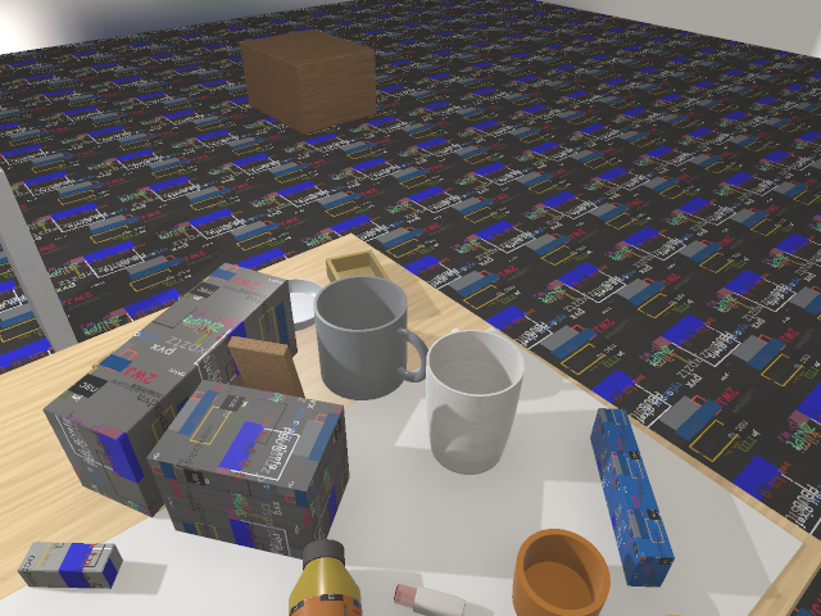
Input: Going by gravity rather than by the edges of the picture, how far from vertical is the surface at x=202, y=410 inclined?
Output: 90 degrees
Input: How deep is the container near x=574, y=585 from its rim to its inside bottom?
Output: 35 mm
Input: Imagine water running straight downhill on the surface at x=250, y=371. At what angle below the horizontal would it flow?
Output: 77 degrees
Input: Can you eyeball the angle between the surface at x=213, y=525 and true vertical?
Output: 0 degrees
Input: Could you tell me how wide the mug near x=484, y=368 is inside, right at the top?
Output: 76 mm
